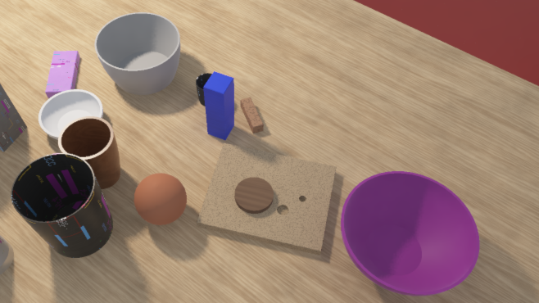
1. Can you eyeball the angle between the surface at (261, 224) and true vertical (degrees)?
90°
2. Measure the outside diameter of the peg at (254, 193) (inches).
2.0 in
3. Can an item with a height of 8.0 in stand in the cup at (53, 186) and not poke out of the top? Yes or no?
no
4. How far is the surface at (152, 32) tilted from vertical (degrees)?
12°
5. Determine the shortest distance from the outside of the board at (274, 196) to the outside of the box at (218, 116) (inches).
0.5 in
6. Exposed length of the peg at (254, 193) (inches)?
0.3 in
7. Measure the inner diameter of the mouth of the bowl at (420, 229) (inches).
6.0 in
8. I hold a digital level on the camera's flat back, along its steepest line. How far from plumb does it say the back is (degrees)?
54°
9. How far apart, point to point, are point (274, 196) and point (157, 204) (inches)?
6.2 in
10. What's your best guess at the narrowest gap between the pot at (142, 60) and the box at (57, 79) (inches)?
2.1 in
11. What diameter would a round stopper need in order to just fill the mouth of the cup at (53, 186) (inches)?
3.5 in
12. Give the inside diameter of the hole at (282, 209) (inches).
0.6 in
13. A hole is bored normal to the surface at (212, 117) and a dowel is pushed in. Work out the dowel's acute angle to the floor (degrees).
0°
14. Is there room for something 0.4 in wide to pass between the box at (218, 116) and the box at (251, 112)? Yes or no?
yes
